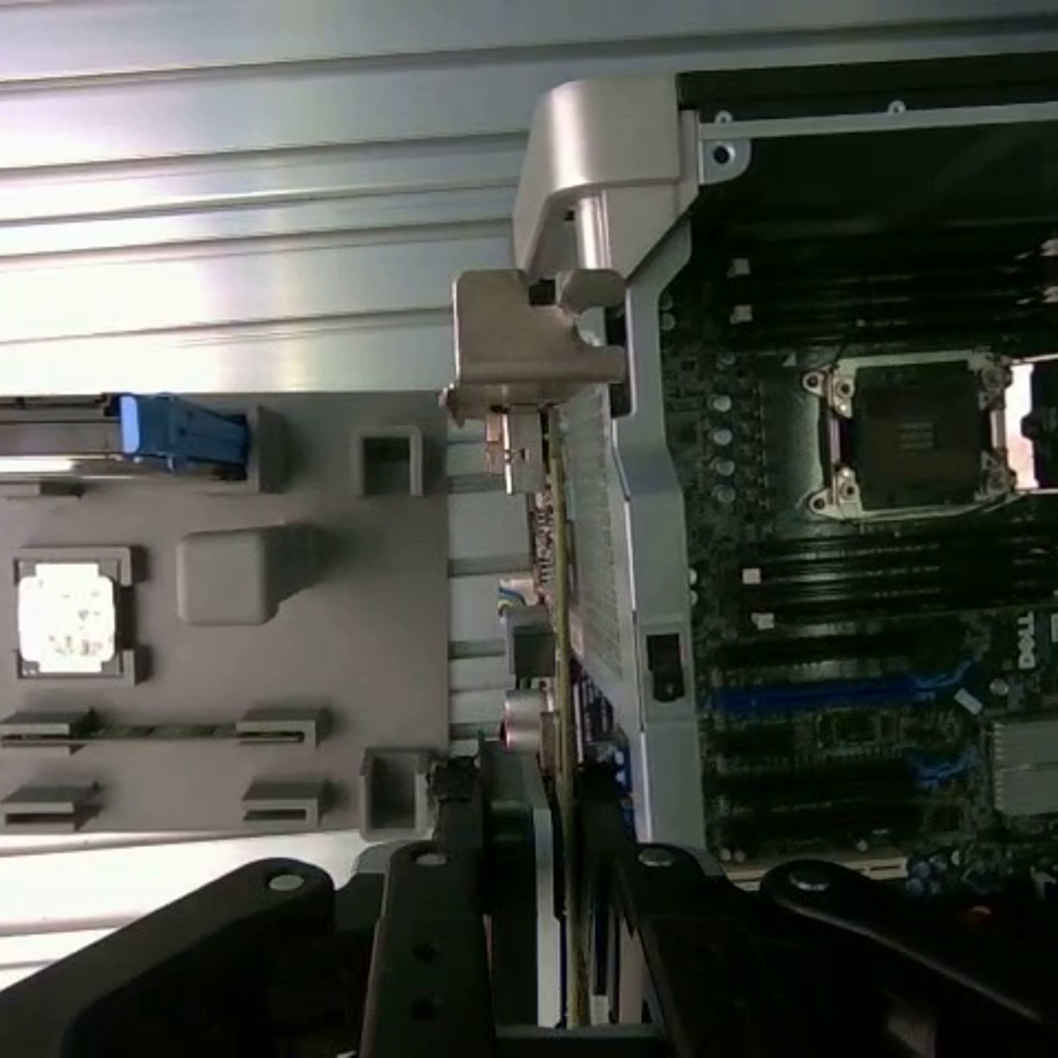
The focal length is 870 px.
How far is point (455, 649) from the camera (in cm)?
42.0
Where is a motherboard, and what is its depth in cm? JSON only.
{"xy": [926, 439], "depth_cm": 39.5}
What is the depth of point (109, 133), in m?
0.403
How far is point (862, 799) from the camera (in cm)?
40.5
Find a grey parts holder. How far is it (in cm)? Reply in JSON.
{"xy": [170, 748], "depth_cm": 41.1}
